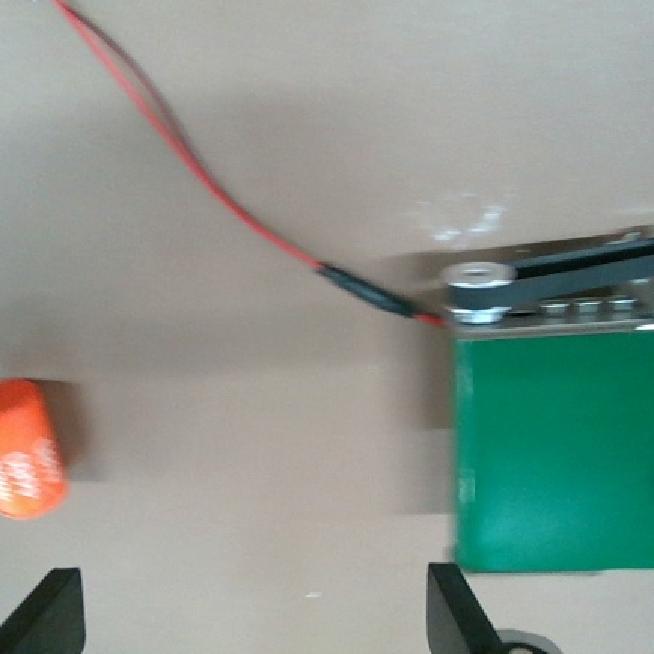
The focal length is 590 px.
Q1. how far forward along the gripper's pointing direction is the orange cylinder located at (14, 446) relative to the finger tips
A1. 192mm

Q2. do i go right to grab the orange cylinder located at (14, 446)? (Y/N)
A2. N

